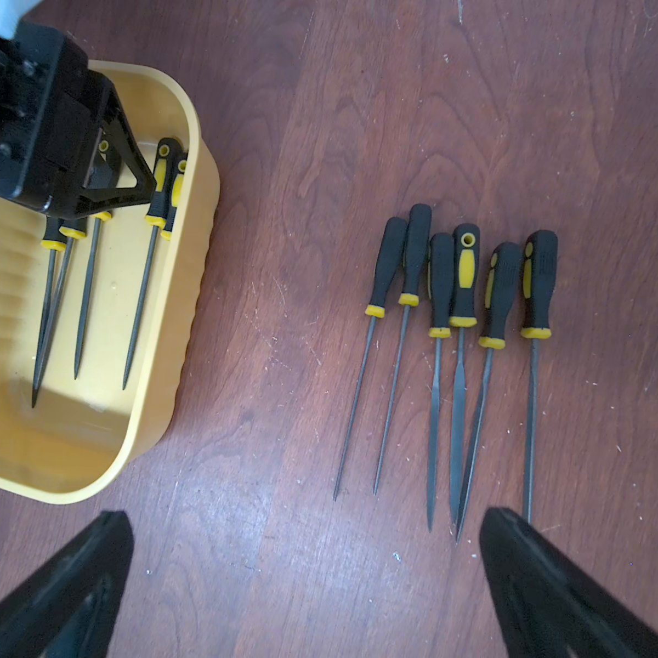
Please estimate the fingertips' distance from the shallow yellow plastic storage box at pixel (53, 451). approx. 23.5 centimeters
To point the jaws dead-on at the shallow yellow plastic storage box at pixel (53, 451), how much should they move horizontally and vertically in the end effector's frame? 17.5 centimeters to the left, then 9.6 centimeters down
